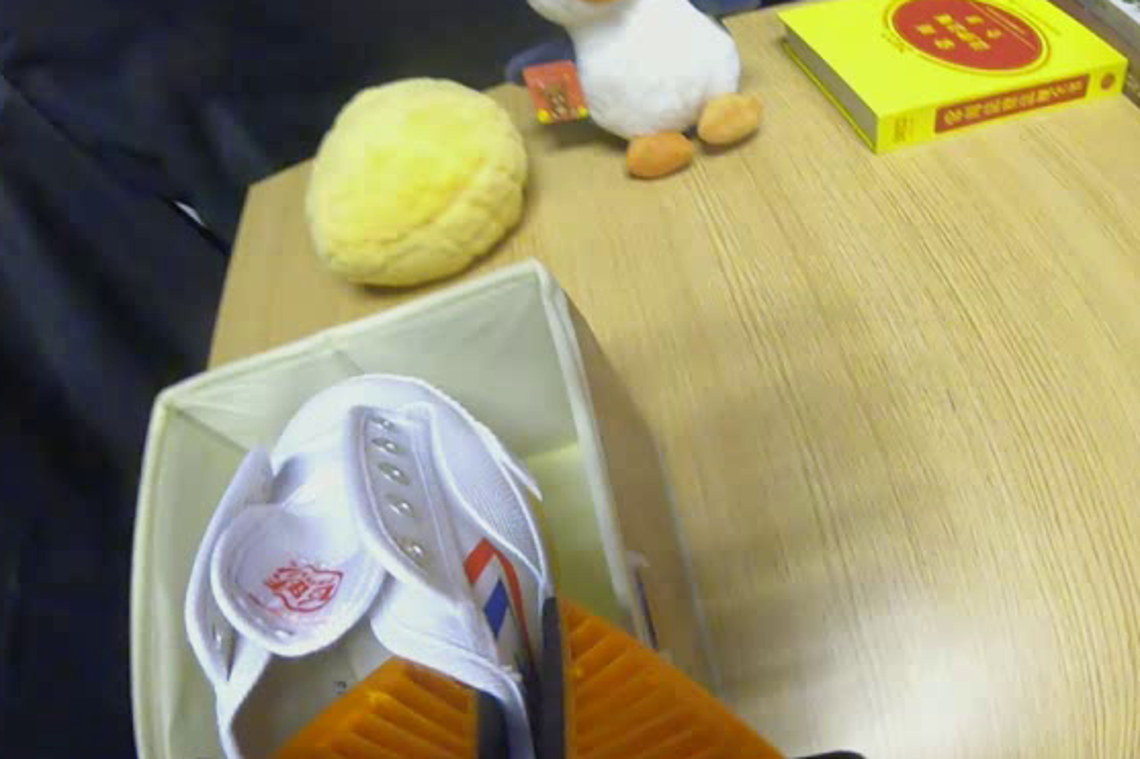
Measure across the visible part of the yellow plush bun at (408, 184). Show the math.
Actual span ~ 15.0 cm
Edges: (305, 184), (529, 184)
Span in pixels = 529 - 305 = 224 px
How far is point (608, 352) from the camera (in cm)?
40.3
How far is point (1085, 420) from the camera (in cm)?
26.1
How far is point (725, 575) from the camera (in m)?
0.302
